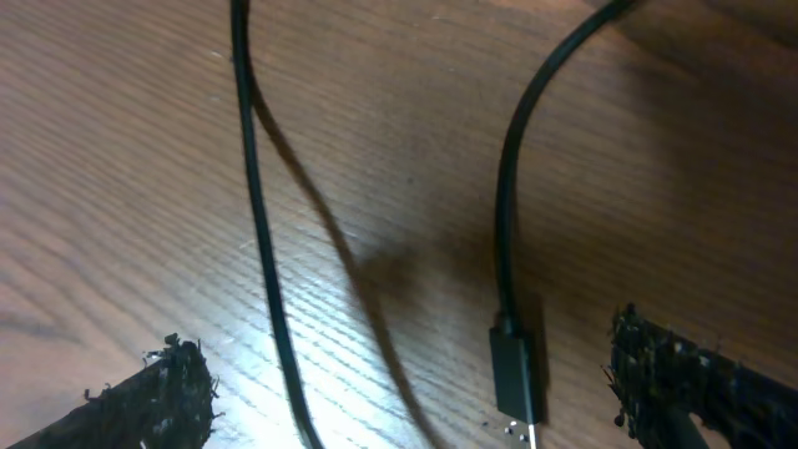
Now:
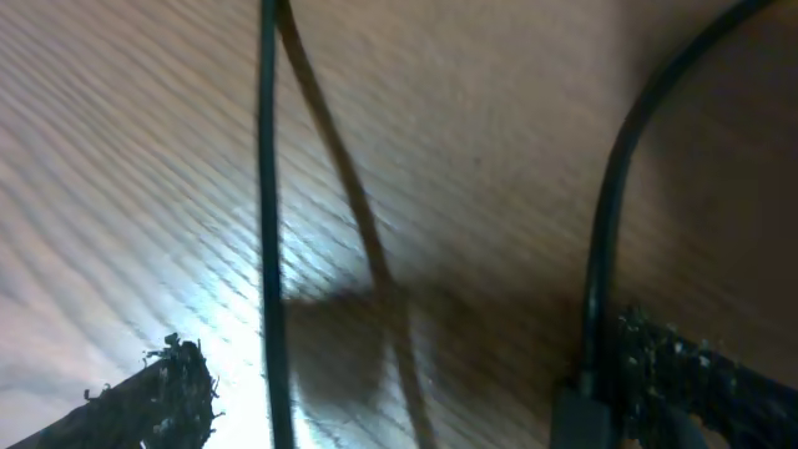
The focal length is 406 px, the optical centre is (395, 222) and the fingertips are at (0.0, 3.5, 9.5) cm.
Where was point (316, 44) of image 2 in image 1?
[282, 114]
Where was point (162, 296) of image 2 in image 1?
[194, 320]
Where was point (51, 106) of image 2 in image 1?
[93, 191]
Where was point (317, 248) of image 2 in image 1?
[305, 263]
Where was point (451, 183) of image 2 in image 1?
[394, 200]
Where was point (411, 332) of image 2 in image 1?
[382, 313]
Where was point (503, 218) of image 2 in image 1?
[435, 219]
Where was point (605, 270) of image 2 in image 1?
[505, 244]
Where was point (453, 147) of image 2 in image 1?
[391, 173]
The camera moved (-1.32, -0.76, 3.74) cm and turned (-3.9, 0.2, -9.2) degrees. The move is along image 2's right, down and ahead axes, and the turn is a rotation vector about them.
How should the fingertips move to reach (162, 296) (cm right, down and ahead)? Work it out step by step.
In image 1: (194, 320)
Lens distortion: small
With the camera's turn undone = (194, 320) rotated by (3.9, -0.2, 9.2) degrees = (184, 258)
Disparity in y = 258 - 296 = -38 px
Pixels from centre = 258 - 222 = 36 px
Depth = (focal length × move down - pixels from centre × move ahead) / disparity = (406 × (-0.76) - 36 × 3.74) / (-38) = (-308.56 - 134.64) / (-38) = -443.2 / (-38) = 11.7 cm
Right of the camera = (x - centre x) × depth / focal length = (162 - 395) × 11.7 / 406 = -6.7 cm
Down from the camera = (y - centre y) × depth / focal length = (296 - 222) × 11.7 / 406 = 2.1 cm
From the fingertips = (right, down, depth) - fingertips = (-6.7, 2.1, 11.7) - (0.0, 3.5, 9.5) = (-6.7, -1.4, 2.2) cm
Would the fingertips close on that exact spot? no
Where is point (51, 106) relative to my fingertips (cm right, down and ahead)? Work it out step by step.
In image 1: (93, 191)
Lens distortion: small
With the camera's turn undone = (93, 191) rotated by (3.9, -0.2, 9.2) degrees = (98, 114)
Disparity in x = 98 - 51 = 47 px
Pixels from centre = 98 - 395 = -297 px
Depth = (focal length × move right - pixels from centre × move ahead) / disparity = (406 × (-1.32) - (-297) × 3.74) / 47 = (-535.92 - (-1110.78)) / 47 = 574.86 / 47 = 12.2 cm
Right of the camera ≈ -10.5 cm
Down from the camera ≈ -3.5 cm
From the fingertips = (right, down, depth) - fingertips = (-10.5, -3.5, 12.2) - (0.0, 3.5, 9.5) = (-10.5, -7.0, 2.7) cm
Would the fingertips close on that exact spot? no
